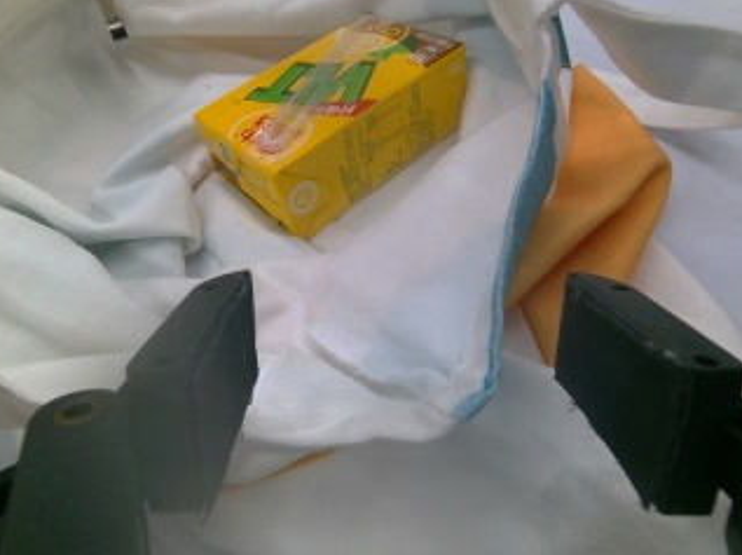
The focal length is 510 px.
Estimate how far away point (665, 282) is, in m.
0.169
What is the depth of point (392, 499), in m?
0.149
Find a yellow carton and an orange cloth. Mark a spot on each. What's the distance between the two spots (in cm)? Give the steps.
Yellow carton: at (385, 83), depth ≈ 20.9 cm
Orange cloth: at (602, 209), depth ≈ 16.7 cm
Offset in the image plane ≈ 9.0 cm
Depth offset = 20.9 - 16.7 = 4.2 cm
Total distance = sqrt(offset in the image plane^2 + depth offset^2) = sqrt(9.0^2 + 4.2^2) = 9.9 cm
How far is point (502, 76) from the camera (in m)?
0.218
